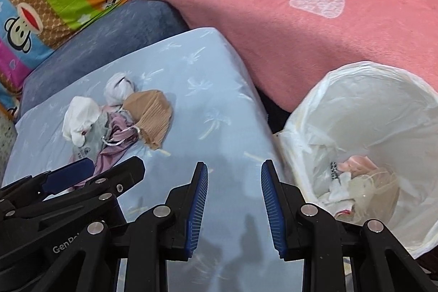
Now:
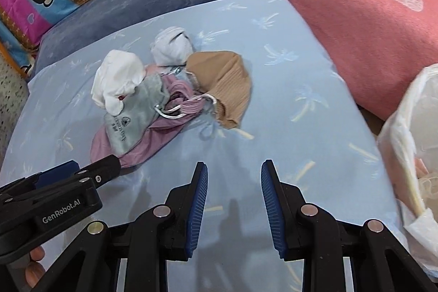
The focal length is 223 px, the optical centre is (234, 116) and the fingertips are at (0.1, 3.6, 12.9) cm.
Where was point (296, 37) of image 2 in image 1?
[215, 67]
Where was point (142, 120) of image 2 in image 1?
[96, 149]
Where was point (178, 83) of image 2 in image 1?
[115, 119]
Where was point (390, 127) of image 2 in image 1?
[281, 134]
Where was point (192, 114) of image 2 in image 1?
[127, 141]
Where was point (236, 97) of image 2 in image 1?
[157, 125]
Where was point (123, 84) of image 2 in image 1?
[82, 123]
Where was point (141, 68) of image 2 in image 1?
[97, 109]
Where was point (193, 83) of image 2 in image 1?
[129, 117]
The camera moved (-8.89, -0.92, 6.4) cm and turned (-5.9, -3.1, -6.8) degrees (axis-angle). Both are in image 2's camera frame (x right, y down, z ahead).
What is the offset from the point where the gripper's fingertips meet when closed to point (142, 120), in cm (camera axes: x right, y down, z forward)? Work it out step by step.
Match in image 1: (96, 149)
Lens distortion: too large to triangulate
Depth ≈ 22.9 cm
Right of the camera ≈ -10.0 cm
Down from the camera ≈ 0.5 cm
Offset = (right, down, depth) − fingertips = (-10.0, 0.5, 22.9) − (0.1, 3.6, 12.9) = (-10.1, -3.1, 10.0) cm
Between the fingers? no
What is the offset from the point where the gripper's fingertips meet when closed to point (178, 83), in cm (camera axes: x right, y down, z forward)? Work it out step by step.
Match in image 1: (115, 119)
Lens distortion: too large to triangulate
Depth ≈ 21.6 cm
Right of the camera = (x − centre x) × depth ÷ focal length = (178 − 234) × 21.6 ÷ 223 = -5.4 cm
Down from the camera = (y − centre y) × depth ÷ focal length = (83 − 116) × 21.6 ÷ 223 = -3.2 cm
Offset = (right, down, depth) − fingertips = (-5.4, -3.2, 21.6) − (0.1, 3.6, 12.9) = (-5.5, -6.8, 8.7) cm
Between the fingers? no
